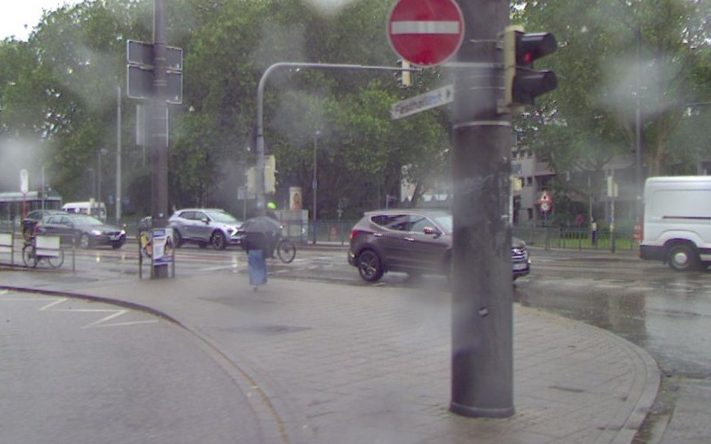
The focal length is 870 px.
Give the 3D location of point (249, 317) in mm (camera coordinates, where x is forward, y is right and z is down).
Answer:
(13312, -1652, 1418)

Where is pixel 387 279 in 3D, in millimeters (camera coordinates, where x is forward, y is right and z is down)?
(21116, 679, 1337)

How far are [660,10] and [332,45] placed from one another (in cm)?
4087

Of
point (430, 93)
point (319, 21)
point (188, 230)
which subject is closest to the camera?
point (319, 21)

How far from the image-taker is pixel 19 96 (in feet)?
249

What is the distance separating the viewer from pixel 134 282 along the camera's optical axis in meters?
20.5

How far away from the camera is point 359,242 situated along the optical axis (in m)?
21.7

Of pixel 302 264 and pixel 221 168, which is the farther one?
pixel 221 168

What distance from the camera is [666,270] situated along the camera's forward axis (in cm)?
2429

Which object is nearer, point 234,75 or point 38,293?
point 38,293

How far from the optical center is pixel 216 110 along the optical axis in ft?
225

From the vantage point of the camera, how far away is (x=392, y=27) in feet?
22.2

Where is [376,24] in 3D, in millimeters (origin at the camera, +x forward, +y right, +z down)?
(6817, 142, -1475)

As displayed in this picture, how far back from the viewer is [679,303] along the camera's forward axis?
24.4 m

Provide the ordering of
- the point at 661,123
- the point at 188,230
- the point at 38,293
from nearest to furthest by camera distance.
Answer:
the point at 38,293 < the point at 188,230 < the point at 661,123

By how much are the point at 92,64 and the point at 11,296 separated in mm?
62050

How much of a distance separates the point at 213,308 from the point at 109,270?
9541mm

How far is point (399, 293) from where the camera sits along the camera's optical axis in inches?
681

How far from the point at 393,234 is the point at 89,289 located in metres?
7.25

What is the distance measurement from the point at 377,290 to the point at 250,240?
2.97 m

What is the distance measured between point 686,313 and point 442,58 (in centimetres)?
1945

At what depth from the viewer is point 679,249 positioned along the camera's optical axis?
24338mm

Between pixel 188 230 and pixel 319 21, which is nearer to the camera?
pixel 319 21
